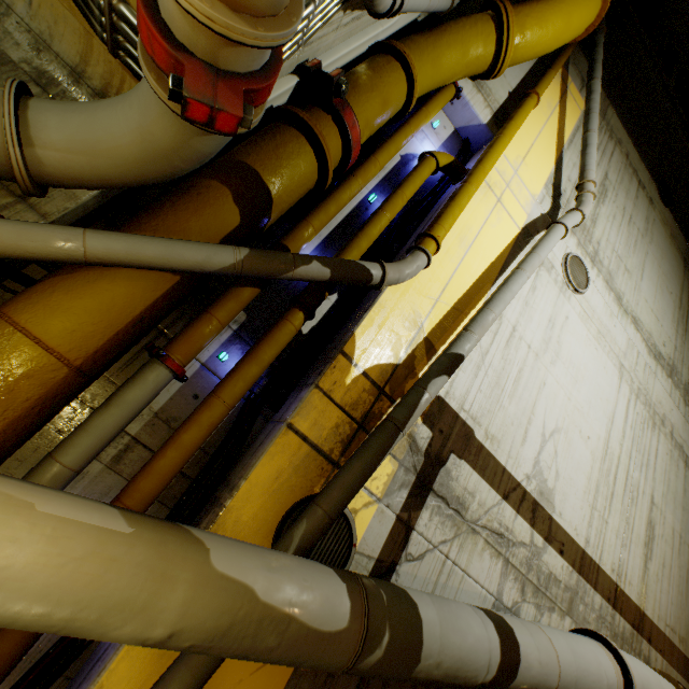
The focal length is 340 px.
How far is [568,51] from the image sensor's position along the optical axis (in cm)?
732

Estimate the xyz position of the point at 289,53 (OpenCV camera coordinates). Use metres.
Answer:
(-0.47, -2.45, 2.90)

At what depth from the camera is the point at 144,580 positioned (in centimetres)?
150

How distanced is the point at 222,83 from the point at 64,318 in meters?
1.79

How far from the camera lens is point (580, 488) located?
542cm

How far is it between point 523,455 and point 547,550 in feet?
4.29

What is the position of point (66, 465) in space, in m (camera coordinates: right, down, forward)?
(-1.93, 0.84, 2.39)

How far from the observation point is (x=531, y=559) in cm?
455

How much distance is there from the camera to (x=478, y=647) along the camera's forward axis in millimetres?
2354

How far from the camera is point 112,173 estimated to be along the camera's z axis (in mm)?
2184

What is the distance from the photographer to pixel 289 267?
3049 millimetres

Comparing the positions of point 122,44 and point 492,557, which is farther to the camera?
point 492,557

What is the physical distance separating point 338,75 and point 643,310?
846cm

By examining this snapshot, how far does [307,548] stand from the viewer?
8.68 feet

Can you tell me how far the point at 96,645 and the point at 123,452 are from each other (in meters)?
1.40

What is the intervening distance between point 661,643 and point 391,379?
698cm

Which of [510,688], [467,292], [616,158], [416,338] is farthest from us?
[616,158]

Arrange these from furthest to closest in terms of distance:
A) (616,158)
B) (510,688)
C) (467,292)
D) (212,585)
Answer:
(616,158)
(467,292)
(510,688)
(212,585)

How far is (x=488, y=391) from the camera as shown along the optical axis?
471 centimetres

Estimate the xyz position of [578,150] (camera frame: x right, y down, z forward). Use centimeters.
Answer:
(522, -433, 768)

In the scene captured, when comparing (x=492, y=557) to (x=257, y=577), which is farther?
(x=492, y=557)

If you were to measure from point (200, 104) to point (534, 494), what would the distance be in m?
5.63
